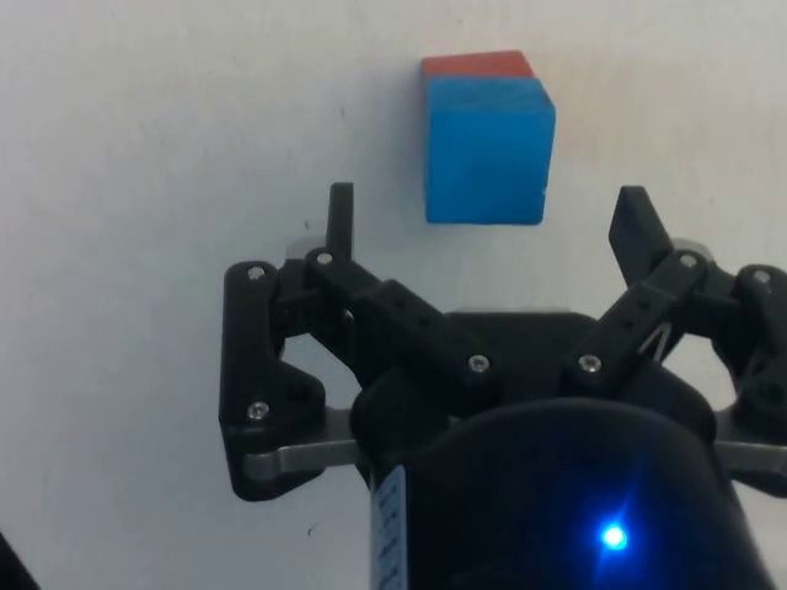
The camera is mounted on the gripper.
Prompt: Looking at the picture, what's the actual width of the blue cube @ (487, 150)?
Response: 4.9 cm.

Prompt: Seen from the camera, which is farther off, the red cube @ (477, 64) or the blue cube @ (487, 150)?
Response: The red cube.

